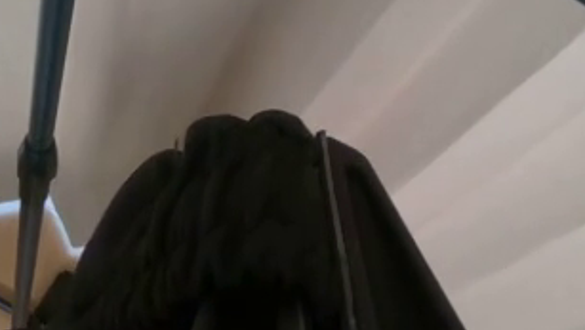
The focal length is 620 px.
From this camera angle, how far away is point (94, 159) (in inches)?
41.47

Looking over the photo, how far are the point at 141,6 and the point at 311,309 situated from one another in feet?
2.24

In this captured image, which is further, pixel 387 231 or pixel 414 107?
pixel 414 107

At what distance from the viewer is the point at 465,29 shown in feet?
2.04

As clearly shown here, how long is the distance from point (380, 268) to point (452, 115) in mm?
629

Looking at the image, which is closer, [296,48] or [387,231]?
[387,231]

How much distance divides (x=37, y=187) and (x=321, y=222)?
51.1 centimetres

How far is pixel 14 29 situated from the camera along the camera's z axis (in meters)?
0.85

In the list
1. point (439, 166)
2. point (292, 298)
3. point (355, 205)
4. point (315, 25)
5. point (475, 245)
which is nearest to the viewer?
point (292, 298)

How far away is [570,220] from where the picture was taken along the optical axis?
77.7 centimetres

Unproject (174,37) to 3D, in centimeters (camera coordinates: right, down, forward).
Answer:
(-14.2, -15.3, 75.8)

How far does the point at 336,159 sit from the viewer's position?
4.78 inches

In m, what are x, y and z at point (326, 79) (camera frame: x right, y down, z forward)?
(0.039, -0.095, 0.714)

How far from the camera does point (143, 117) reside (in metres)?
0.92

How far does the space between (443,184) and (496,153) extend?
0.09 metres

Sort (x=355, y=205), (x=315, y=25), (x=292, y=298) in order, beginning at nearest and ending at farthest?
(x=292, y=298) → (x=355, y=205) → (x=315, y=25)

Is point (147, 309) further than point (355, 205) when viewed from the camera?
No

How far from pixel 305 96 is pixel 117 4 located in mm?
247

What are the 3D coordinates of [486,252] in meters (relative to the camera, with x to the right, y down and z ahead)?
(0.272, 0.124, 0.890)

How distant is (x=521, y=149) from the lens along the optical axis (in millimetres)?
713

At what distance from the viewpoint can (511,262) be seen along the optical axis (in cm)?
88.7

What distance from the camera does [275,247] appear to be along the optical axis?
0.10 m

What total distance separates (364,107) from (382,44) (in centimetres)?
11.1
